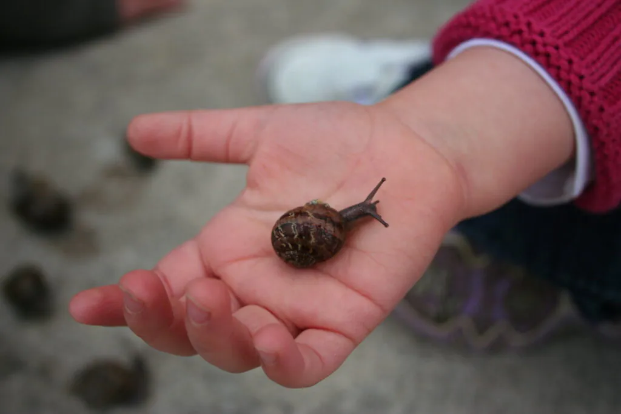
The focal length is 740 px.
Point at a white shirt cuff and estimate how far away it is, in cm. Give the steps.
Position in the image: (567, 173)
Edges: (503, 42), (576, 197)
Size in the image = √((576 - 503)² + (197 - 42)²) = 171 px
Actual size ≈ 5.8 cm
Depth = focal length × actual size / size in the image = 740 × 5.8 / 171 = 25.1 cm
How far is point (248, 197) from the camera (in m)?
0.236
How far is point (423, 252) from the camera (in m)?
0.218
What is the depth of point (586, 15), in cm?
23.6
